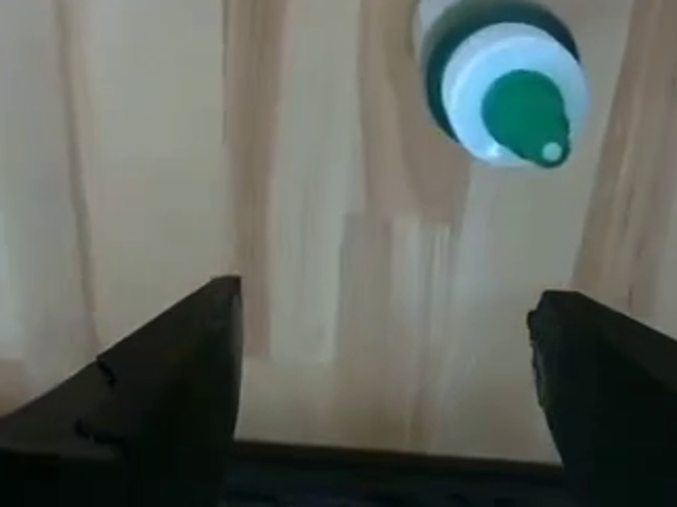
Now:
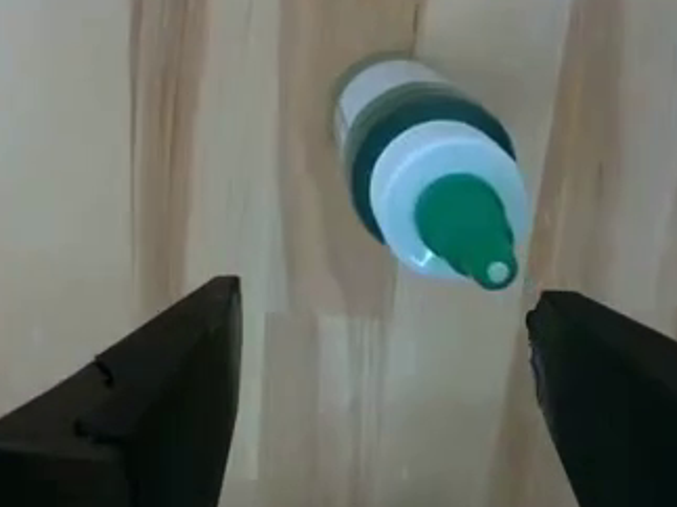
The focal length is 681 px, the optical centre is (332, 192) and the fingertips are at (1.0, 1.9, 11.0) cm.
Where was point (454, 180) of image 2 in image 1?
[517, 75]
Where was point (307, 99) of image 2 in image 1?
[386, 9]
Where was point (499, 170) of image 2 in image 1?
[560, 66]
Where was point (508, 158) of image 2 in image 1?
[569, 55]
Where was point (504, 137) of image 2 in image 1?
[567, 37]
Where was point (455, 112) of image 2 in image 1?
[522, 15]
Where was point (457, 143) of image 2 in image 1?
[521, 42]
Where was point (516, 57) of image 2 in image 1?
out of view
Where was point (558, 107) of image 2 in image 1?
[635, 16]
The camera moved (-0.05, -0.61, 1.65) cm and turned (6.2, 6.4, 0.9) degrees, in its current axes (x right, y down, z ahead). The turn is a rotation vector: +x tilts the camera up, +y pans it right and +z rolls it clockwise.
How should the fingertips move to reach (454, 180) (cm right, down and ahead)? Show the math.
In image 1: (517, 75)
Lens distortion: small
Without the rotation = (517, 75) rotated by (-6.2, -6.4, -0.9) degrees = (434, 149)
Disparity in y = 149 − 180 = -31 px
Pixels from centre = 149 − 192 = -43 px
Depth = (focal length × move down − pixels from centre × move ahead) / disparity = (681 × (-0.61) − (-43) × 1.65) / (-31) = (-415.41 − (-70.95)) / (-31) = -344.46 / (-31) = 11.1 cm
Right of the camera = (x − centre x) × depth / focal length = (454 − 332) × 11.1 / 681 = 2.0 cm
Down from the camera = (y − centre y) × depth / focal length = (180 − 192) × 11.1 / 681 = -0.2 cm
From the fingertips = (right, down, depth) − fingertips = (2.0, -0.2, 11.1) − (1.0, 1.9, 11.0) = (1.0, -2.1, 0.1) cm
Would the fingertips close on that exact spot? no
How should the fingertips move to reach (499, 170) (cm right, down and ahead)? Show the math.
In image 1: (560, 66)
Lens distortion: small
Without the rotation = (560, 66) rotated by (-6.2, -6.4, -0.9) degrees = (474, 141)
Disparity in y = 141 − 170 = -29 px
Pixels from centre = 141 − 192 = -51 px
Depth = (focal length × move down − pixels from centre × move ahead) / disparity = (681 × (-0.61) − (-51) × 1.65) / (-29) = (-415.41 − (-84.15)) / (-29) = -331.26 / (-29) = 11.4 cm
Right of the camera = (x − centre x) × depth / focal length = (499 − 332) × 11.4 / 681 = 2.8 cm
Down from the camera = (y − centre y) × depth / focal length = (170 − 192) × 11.4 / 681 = -0.4 cm
From the fingertips = (right, down, depth) − fingertips = (2.8, -0.4, 11.4) − (1.0, 1.9, 11.0) = (1.8, -2.3, 0.4) cm
Would the fingertips close on that exact spot? no
